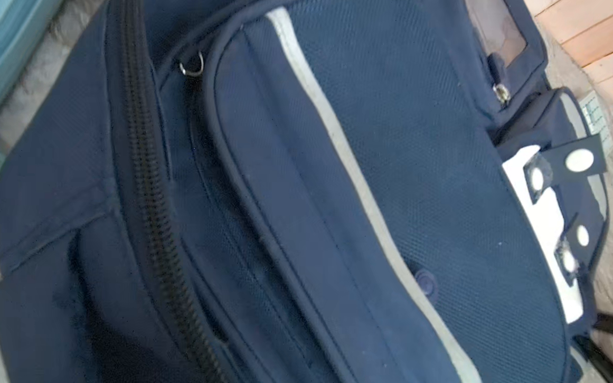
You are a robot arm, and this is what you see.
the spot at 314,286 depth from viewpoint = 11.5cm
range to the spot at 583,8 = 55.9cm
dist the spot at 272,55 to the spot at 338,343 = 9.5cm
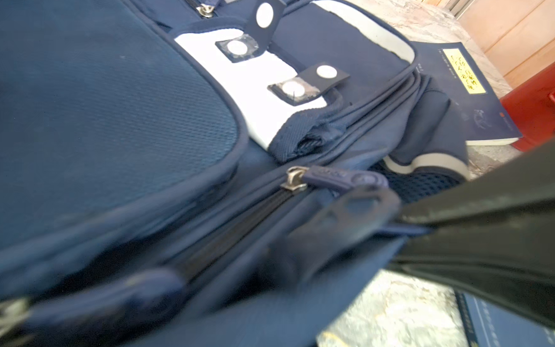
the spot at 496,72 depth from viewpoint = 42.8cm
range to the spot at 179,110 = 9.4cm
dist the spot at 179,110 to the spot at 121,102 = 2.3cm
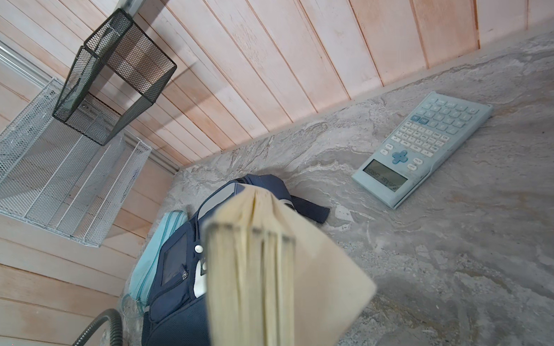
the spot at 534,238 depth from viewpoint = 24.2cm
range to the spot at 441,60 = 43.1cm
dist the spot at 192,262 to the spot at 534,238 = 44.1cm
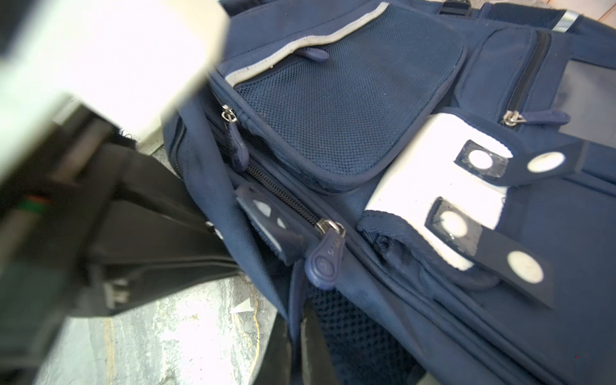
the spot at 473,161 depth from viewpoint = 13.9cm
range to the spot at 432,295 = 10.2cm
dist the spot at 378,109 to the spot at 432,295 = 10.9cm
